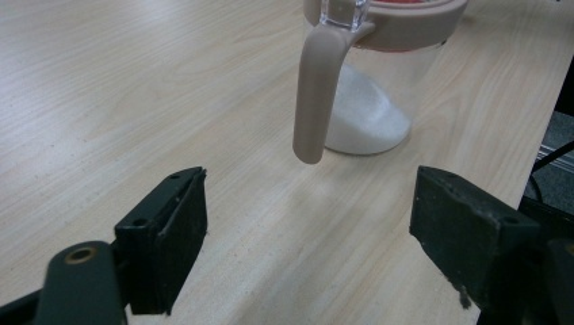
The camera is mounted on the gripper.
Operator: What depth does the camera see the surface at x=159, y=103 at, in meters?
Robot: 0.228 m
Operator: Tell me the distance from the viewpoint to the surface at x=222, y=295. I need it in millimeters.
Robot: 139 mm
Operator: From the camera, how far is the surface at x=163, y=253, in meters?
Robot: 0.068 m
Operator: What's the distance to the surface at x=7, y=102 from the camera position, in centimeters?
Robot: 22.5 cm
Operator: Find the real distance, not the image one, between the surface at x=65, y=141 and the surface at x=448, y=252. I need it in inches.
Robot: 9.2 in
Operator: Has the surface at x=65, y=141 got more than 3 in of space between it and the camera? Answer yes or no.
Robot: Yes
